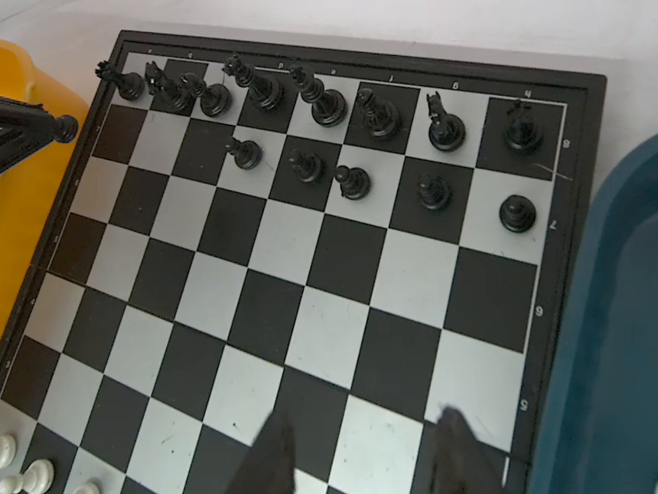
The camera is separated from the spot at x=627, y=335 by 0.220 m.
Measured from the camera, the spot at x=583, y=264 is 0.174 m away.
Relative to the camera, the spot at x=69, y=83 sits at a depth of 0.398 m.
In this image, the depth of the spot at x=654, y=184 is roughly 0.198 m.
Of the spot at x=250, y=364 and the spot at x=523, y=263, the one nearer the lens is the spot at x=523, y=263.
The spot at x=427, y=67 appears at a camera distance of 0.257 m.
